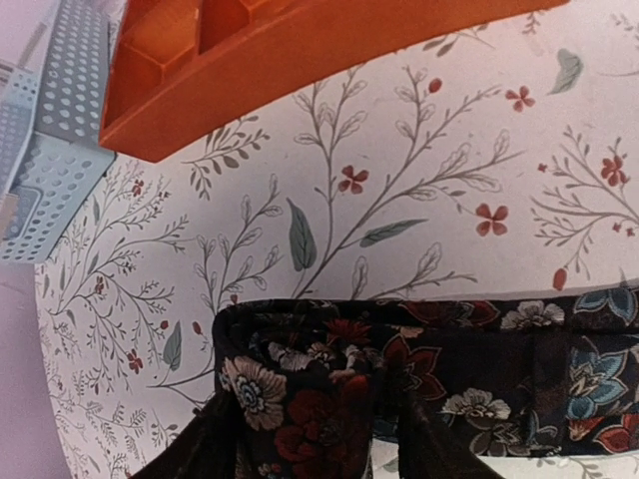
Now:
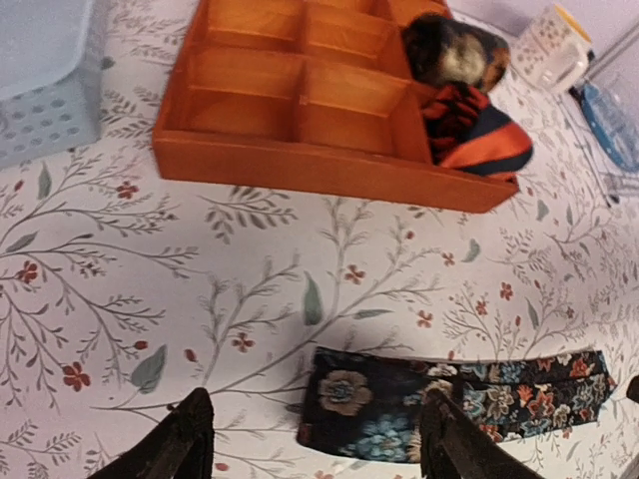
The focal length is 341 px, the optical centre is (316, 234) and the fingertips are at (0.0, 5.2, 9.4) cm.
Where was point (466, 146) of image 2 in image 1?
out of view
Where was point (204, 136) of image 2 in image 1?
[129, 111]
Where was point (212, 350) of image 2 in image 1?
[212, 319]
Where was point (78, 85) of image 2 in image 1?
[52, 138]
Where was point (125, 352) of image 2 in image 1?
[156, 334]
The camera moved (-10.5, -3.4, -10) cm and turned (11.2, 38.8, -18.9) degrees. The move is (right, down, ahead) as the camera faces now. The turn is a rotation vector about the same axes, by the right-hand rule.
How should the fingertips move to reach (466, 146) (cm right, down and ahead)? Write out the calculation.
Match in image 1: out of view, so can't triangulate
Estimated depth ≈ 20.4 cm
Right of the camera ≈ 9.9 cm
Down from the camera ≈ -5.8 cm
From the fingertips = (right, down, depth) − fingertips = (9.9, -5.8, 20.4) − (0.0, 5.2, 9.4) = (9.9, -11.0, 11.0) cm
If I closed now, would that point be between the fingertips? no
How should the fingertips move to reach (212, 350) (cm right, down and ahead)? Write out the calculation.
Match in image 1: (212, 319)
Lens distortion: small
With the camera's turn undone = (212, 319) rotated by (-11.2, -38.8, 18.9) degrees = (-293, 361)
Shift in x = -293 − 212 = -505 px
Pixels from centre = -293 − 316 = -609 px
Depth = (focal length × move right − pixels from centre × move ahead) ÷ shift = (341 × (-10.5) − (-609) × (-10)) ÷ (-505) = (-3580.5 − 6090) ÷ (-505) = -9670.5 ÷ (-505) = 19.1 cm
Right of the camera ≈ -6.3 cm
Down from the camera ≈ 7.0 cm
From the fingertips = (right, down, depth) − fingertips = (-6.3, 7.0, 19.1) − (0.0, 5.2, 9.4) = (-6.3, 1.8, 9.7) cm
If I closed now, would that point be between the fingertips? no
